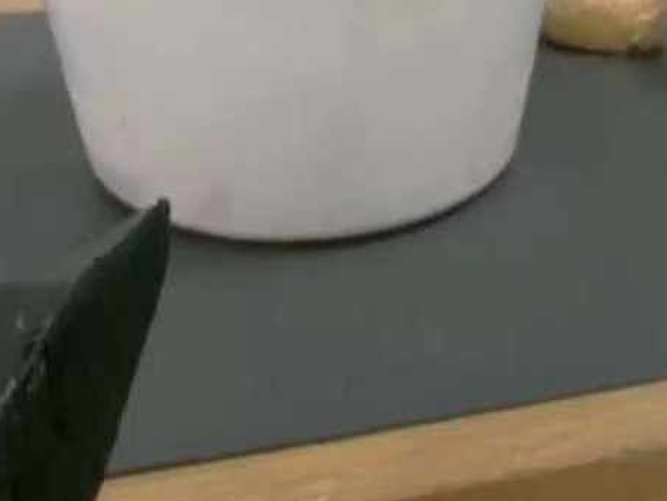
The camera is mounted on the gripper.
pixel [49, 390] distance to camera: 3.7 inches.
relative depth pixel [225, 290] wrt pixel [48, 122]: -4.3 inches.
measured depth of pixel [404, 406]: 7.6 inches.
